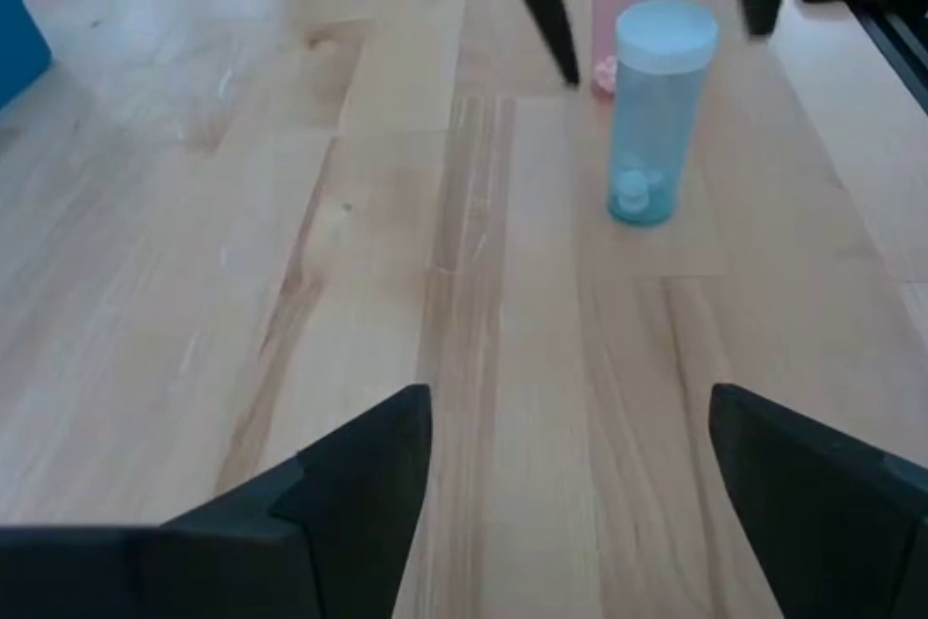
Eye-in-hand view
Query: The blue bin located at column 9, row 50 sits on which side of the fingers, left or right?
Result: left
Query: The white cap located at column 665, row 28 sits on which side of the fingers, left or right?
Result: right
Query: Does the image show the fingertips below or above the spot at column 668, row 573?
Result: above
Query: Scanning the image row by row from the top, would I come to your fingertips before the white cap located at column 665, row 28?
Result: no
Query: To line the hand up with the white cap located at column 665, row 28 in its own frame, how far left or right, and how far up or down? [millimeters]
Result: right by 25 millimeters; up by 76 millimeters
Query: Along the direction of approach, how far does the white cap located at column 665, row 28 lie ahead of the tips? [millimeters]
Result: 59 millimeters
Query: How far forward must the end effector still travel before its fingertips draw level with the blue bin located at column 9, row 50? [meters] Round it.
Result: 0.18 meters
